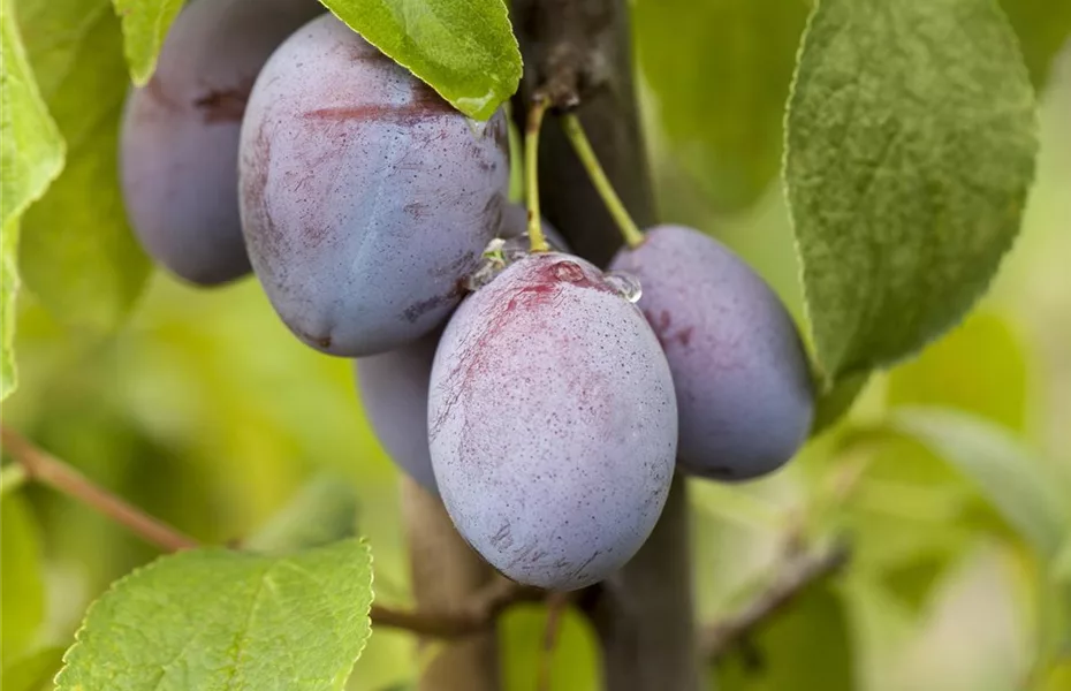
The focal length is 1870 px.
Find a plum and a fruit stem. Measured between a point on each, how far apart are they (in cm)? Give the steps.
Plum: pixel (363, 192), depth ≈ 24.0 cm
Fruit stem: pixel (534, 173), depth ≈ 25.1 cm
Gap across the image ≈ 2.2 cm
Depth gap = 25.1 − 24.0 = 1.1 cm
Total distance = √(gap across the image² + depth gap²) = √(2.2² + 1.1²) = 2.5 cm
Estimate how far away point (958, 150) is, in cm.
27.4
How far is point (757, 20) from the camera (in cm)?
34.5
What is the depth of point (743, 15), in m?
0.346
